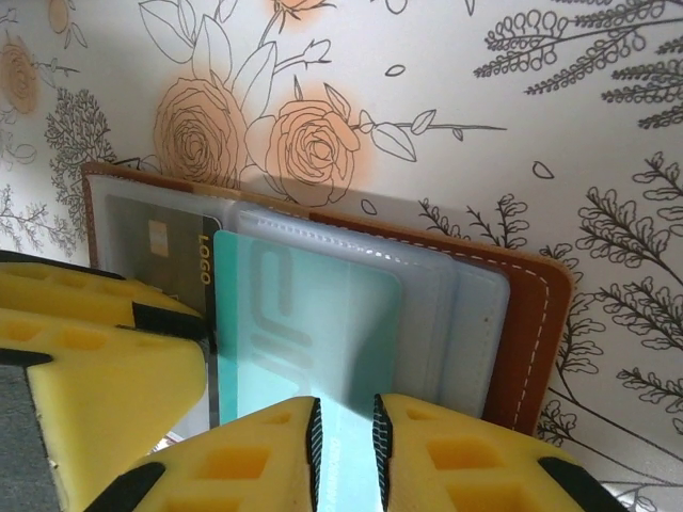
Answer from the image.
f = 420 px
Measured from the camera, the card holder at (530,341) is 0.082 m away.
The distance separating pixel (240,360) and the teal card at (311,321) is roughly 0.030 m.
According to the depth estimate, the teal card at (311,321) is 0.099 m from the camera.
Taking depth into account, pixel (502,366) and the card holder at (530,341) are 0.008 m apart.
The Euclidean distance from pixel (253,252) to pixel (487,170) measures 0.058 m.
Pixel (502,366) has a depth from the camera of 0.086 m.
